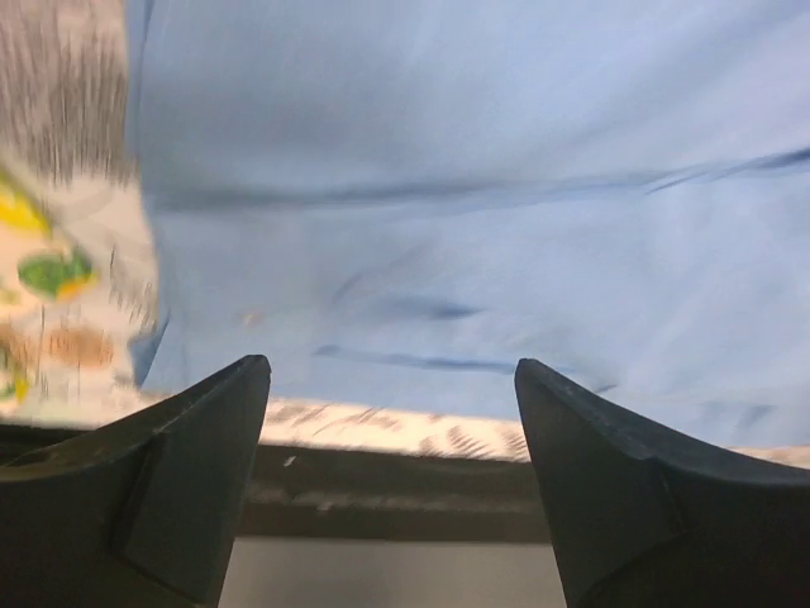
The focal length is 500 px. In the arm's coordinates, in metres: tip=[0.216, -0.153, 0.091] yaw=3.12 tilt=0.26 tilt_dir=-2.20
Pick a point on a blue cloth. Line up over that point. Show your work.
Blue cloth: pixel (406, 196)
Spot straight below the gripper: (367, 250)
Offset right in the image: about 0.015 m
Offset up in the image: about 0.023 m
Image right, in the arm's axes = (cos(yaw), sin(yaw)) = (cos(3.12), sin(3.12)) = (-1.000, 0.022)
Image up, in the arm's axes = (-sin(yaw), cos(yaw)) = (-0.022, -1.000)
Move = offset right * image right + offset up * image up = 0.015 * (-1.000, 0.022) + 0.023 * (-0.022, -1.000) = (-0.016, -0.023) m
Target = tip + move = (0.216, -0.153) + (-0.016, -0.023) = (0.200, -0.176) m
Distance to move = sqrt((-0.016)^2 + (-0.023)^2) = 0.028 m
Already lined up (within 0.02 m)? 0.028 >= 0.02, so no
